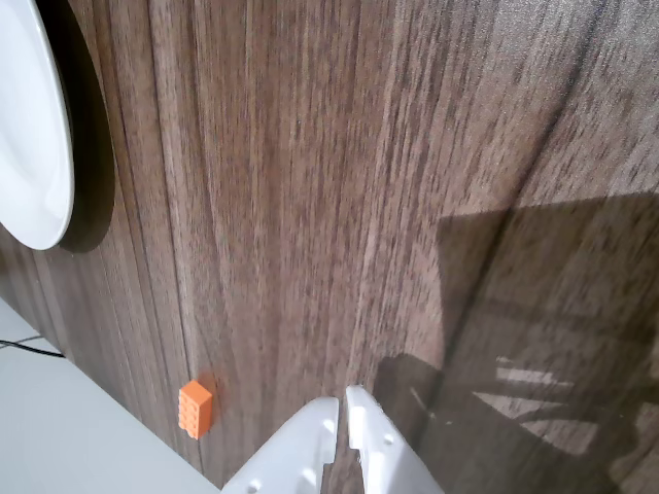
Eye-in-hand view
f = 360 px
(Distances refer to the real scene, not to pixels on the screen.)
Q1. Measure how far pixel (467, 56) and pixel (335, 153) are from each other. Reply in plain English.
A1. Pixel (467, 56) and pixel (335, 153) are 4 centimetres apart.

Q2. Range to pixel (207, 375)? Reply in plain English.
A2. As far as I can tell, pixel (207, 375) is 22 centimetres from the camera.

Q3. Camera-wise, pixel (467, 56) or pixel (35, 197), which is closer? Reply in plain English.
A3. Of the two, pixel (467, 56) and pixel (35, 197), the one nearest the camera is pixel (467, 56).

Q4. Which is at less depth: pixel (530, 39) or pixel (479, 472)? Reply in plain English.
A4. Of pixel (530, 39) and pixel (479, 472), the shallower in depth is pixel (530, 39).

